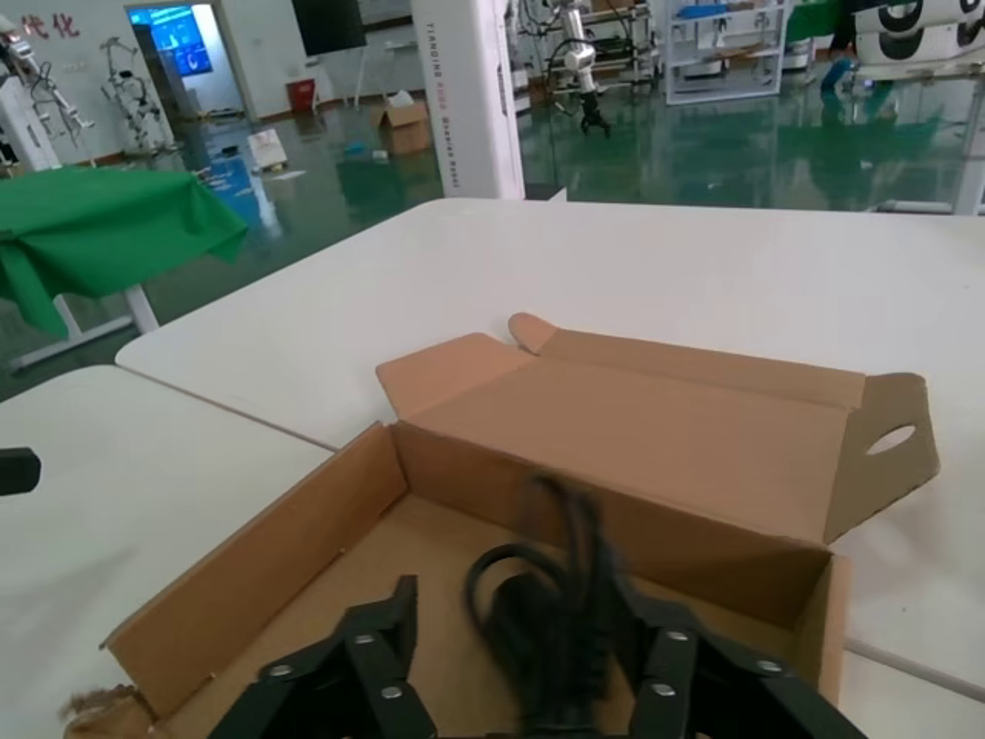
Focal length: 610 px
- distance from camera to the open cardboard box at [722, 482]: 29.2 centimetres
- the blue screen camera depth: 538.0 centimetres
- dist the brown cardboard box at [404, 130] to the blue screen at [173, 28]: 270.8 centimetres
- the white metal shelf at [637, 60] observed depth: 514.9 centimetres
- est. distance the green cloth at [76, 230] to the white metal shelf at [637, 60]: 486.4 centimetres
